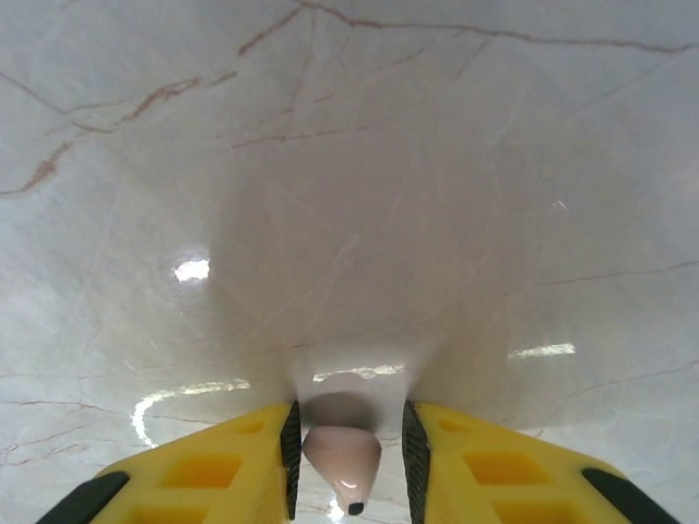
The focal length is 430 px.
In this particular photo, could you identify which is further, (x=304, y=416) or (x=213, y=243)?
(x=304, y=416)

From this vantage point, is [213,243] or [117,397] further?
[117,397]

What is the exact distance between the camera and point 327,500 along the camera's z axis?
0.364 ft

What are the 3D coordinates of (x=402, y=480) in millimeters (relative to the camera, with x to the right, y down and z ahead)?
(14, 53, 104)

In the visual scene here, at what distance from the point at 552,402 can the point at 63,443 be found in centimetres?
11.3

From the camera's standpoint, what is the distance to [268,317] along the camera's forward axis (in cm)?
7.8

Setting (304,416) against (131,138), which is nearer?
(131,138)

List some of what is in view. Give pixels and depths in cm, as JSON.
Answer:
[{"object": "pink earbud", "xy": [341, 459], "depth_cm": 8.5}, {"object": "table", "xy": [459, 164], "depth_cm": 6.1}]

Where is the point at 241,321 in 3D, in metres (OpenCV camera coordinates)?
(-0.019, 0.011, 0.079)

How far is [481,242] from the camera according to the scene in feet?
0.22

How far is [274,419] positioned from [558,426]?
59 mm

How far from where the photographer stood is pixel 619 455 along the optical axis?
0.308 ft

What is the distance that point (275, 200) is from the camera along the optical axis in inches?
2.57

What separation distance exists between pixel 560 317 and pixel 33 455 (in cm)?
12.8

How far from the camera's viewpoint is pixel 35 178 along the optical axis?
66mm

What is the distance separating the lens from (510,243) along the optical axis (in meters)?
0.07

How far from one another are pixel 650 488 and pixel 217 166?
0.388ft

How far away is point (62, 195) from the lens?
0.07 metres
